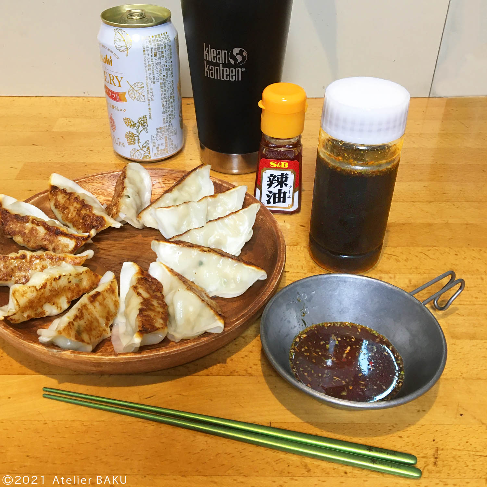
From the lens, the white bottle cap located at (365, 110) is about 45 centimetres away.
Of the pan-fried gyoza dumpling located at (209, 267) and the asahi beer can located at (142, 81), the camera is closer to the pan-fried gyoza dumpling.
The picture puts the gold can lid at a depth of 61 centimetres.
The z-distance from the camera to the green metal chopstick located at (238, 434) is 43 centimetres.
